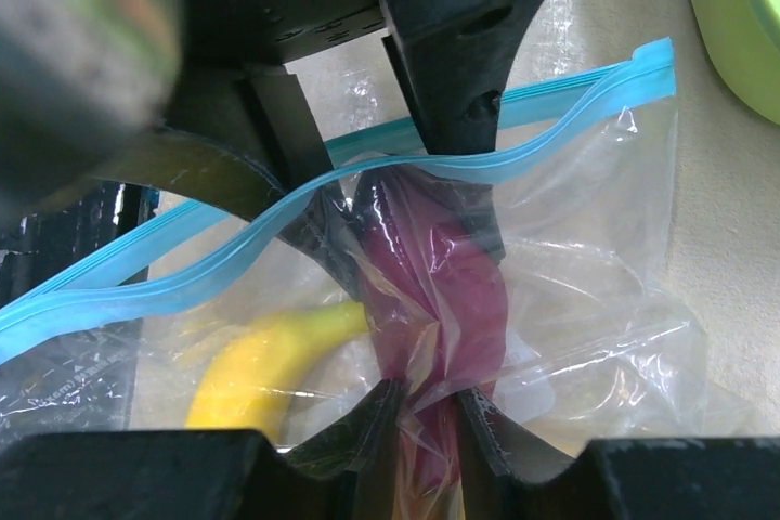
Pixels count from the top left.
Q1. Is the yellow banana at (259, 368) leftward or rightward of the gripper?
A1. left

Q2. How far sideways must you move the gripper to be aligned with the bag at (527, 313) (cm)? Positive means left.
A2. -3.9

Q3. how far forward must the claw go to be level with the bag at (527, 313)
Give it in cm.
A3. 4.0

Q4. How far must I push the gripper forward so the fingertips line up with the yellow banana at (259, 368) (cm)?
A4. 2.7

